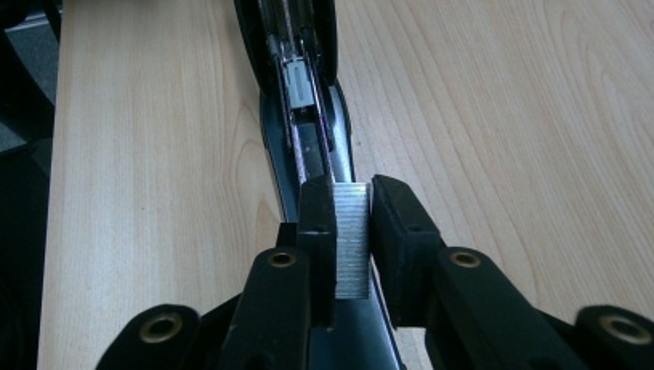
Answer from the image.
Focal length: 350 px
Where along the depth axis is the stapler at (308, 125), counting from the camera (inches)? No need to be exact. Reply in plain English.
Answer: The camera sees the stapler at (308, 125) at a depth of 7in.
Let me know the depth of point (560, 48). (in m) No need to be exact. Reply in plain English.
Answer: The camera is separated from point (560, 48) by 0.24m.
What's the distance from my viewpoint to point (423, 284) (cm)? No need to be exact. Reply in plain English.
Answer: Along the camera's viewing axis, point (423, 284) is 8cm out.
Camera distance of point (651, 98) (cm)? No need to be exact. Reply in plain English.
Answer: Point (651, 98) sits 22cm from the camera.
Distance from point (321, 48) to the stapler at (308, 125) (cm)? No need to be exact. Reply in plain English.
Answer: distance from the stapler at (308, 125) to point (321, 48) is roughly 4cm
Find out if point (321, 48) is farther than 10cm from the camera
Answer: yes
